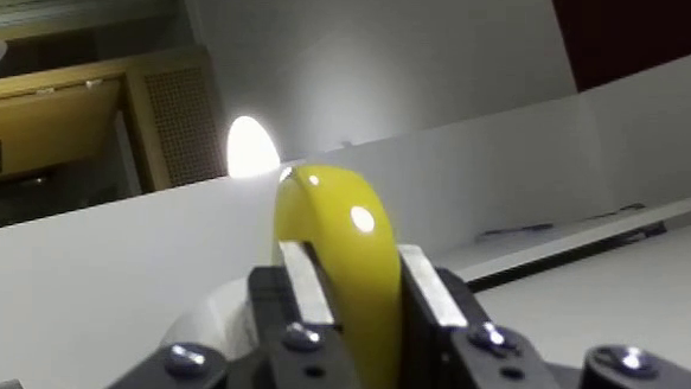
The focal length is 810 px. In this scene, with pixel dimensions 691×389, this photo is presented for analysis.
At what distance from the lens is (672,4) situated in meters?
1.93

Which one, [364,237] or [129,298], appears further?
[129,298]

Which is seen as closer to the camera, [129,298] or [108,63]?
[129,298]

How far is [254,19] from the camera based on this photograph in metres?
3.80

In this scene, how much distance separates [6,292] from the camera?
143.9 centimetres

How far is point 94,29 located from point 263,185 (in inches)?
121.60

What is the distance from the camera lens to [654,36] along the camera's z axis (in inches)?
77.94

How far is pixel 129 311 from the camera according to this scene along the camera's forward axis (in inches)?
60.41

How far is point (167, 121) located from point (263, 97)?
0.69 metres

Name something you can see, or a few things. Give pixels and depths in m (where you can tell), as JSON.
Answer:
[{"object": "glossy yellow handle", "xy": [334, 212], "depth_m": 0.165}, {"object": "cup", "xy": [212, 320]}]

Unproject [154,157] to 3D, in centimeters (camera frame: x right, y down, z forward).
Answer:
(-101.0, -19.9, 419.8)

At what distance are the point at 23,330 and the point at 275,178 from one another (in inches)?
24.00

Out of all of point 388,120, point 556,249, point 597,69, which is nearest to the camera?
point 556,249

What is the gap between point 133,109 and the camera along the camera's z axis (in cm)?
424.5

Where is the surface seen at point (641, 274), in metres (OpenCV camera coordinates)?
(0.407, 0.113, 1.246)

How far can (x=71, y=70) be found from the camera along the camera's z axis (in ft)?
13.66

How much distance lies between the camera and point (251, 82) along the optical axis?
394.7cm

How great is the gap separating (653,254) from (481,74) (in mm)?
1232
